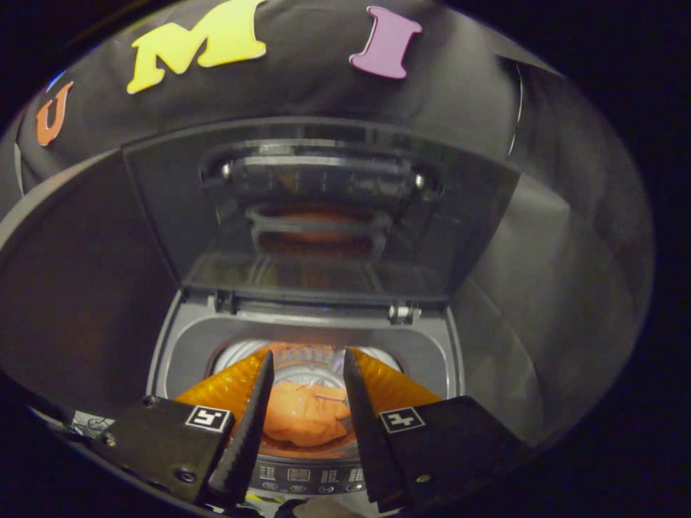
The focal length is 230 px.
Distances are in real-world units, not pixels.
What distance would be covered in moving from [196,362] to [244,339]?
0.085 meters

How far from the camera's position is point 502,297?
45.3 cm

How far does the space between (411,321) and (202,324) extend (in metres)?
0.273

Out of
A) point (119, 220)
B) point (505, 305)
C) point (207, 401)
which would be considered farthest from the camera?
point (505, 305)

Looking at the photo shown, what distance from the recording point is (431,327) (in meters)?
0.290

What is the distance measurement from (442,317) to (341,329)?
147mm

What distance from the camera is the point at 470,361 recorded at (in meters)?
0.516

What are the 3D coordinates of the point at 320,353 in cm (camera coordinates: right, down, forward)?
(-3.2, 15.7, 30.9)

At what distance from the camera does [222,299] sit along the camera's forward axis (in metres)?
0.265

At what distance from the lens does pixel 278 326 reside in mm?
269

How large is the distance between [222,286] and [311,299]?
0.115m

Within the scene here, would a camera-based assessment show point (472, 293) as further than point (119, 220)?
Yes

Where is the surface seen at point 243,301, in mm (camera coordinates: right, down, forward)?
(-131, 65, 277)

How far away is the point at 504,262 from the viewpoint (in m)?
0.451

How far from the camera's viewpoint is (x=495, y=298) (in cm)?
47.4

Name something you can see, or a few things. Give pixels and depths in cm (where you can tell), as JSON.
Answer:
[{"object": "top-loading grey washing machine", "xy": [178, 352], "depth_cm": 20.0}, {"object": "orange garment", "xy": [304, 421]}]

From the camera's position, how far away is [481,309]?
51.9cm
